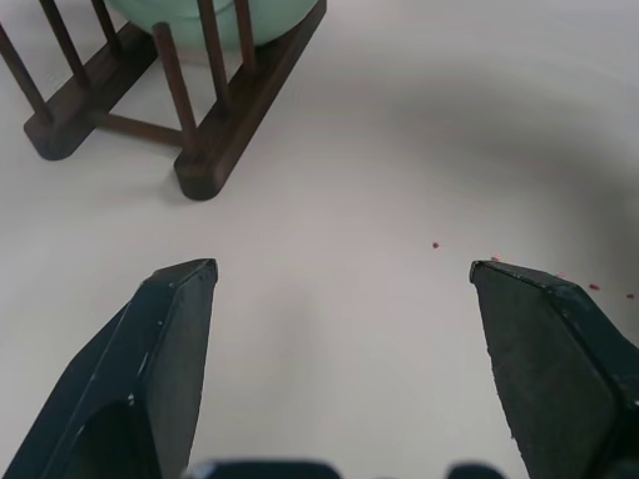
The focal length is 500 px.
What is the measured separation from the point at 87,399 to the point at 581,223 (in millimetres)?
256

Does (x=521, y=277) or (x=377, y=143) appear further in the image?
(x=377, y=143)

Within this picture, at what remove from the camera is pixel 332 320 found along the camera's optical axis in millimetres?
224

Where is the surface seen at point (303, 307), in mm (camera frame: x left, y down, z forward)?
(7, 31, 227)

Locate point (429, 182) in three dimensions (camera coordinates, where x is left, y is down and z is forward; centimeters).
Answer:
(-6.0, -3.1, 27.1)

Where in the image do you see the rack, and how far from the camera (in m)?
[206, 119], 0.275 m

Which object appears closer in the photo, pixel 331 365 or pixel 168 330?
pixel 168 330

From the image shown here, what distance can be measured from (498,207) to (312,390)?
138mm

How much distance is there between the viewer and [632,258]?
0.799 ft

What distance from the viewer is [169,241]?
0.251m

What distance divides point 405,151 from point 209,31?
12.5cm

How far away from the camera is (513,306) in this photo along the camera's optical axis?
8.8cm

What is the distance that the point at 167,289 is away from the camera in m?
0.077

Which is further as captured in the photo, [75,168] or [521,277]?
[75,168]

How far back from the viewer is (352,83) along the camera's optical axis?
1.056 feet

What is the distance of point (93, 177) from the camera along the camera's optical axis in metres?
0.276

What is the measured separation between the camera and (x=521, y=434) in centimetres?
8.3

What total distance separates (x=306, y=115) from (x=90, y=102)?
130 mm
